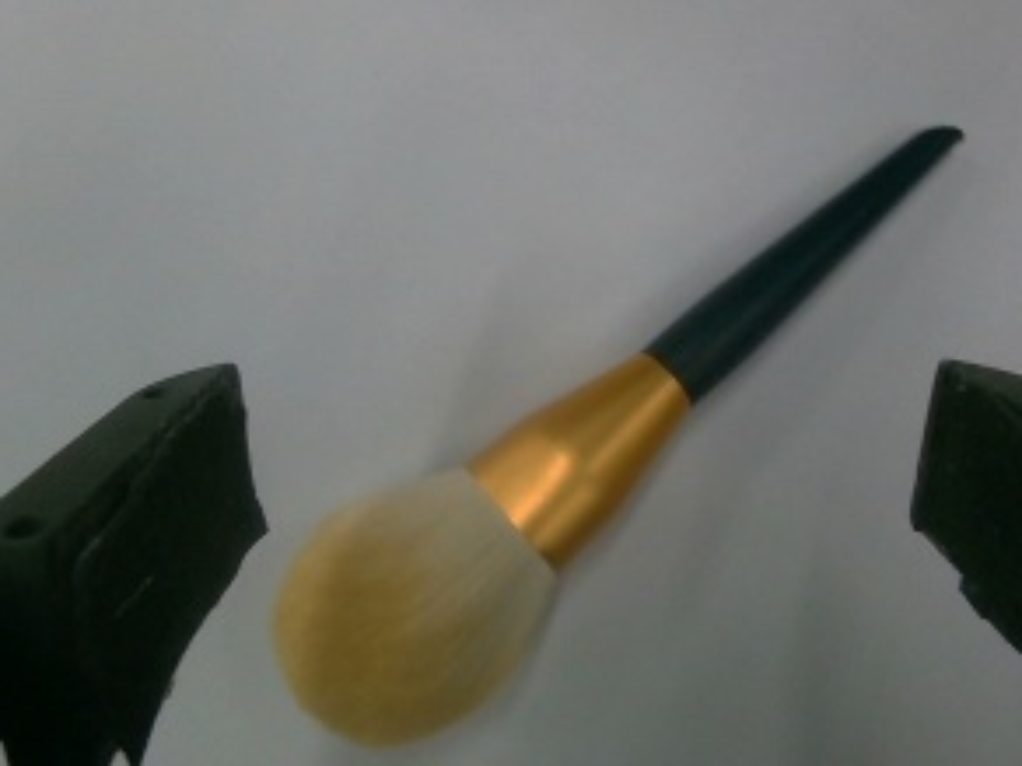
Can you measure the makeup brush at (414, 599) to the golden ferrule at (561, 466)? (Unit: m) No need to be exact.
Answer: 0.04 m
What is the distance between the camera and the golden ferrule at (561, 466)? (Unit: m) No need to be exact.
Answer: 0.15 m
Could you tell me how long the golden ferrule at (561, 466) is in the real world? (Unit: m) No need to be exact.
Answer: 0.04 m
The makeup brush at (414, 599) is how far from the camera? (Unit: m) No need to be exact.
Answer: 0.13 m
